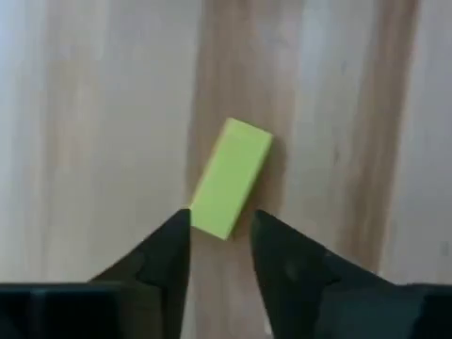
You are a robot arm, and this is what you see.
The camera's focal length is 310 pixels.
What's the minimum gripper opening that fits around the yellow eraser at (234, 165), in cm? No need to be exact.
2
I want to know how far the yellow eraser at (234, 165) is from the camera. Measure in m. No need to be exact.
0.12
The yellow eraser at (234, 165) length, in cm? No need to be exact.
5
